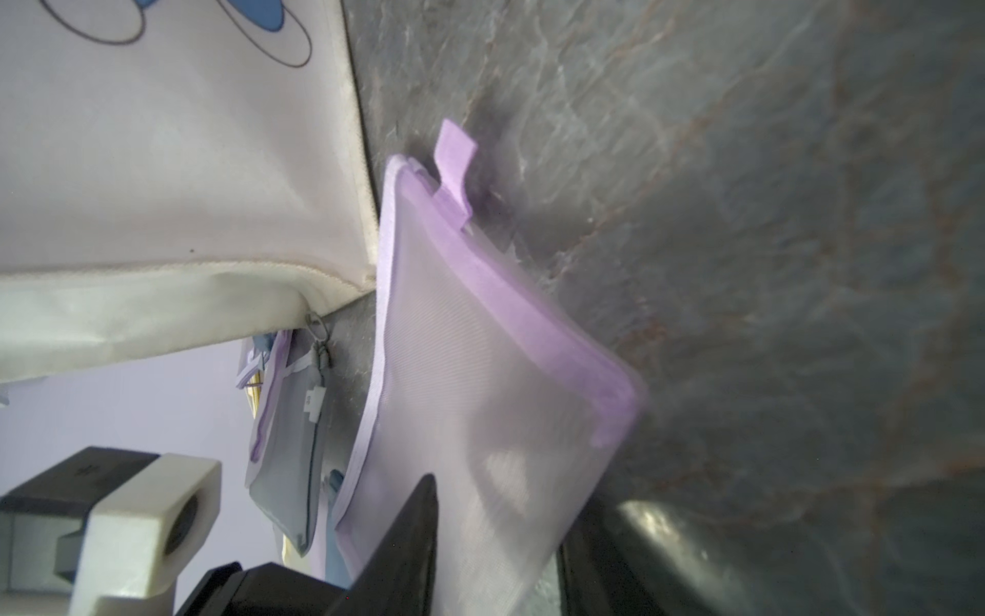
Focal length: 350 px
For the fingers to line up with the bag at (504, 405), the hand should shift 0.2 centimeters right.
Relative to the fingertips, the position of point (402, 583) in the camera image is lower.
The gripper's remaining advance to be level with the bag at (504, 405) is 1.4 centimeters.
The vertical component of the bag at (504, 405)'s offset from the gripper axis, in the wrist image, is 1.8 centimeters up.
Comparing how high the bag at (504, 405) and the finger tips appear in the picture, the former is higher.
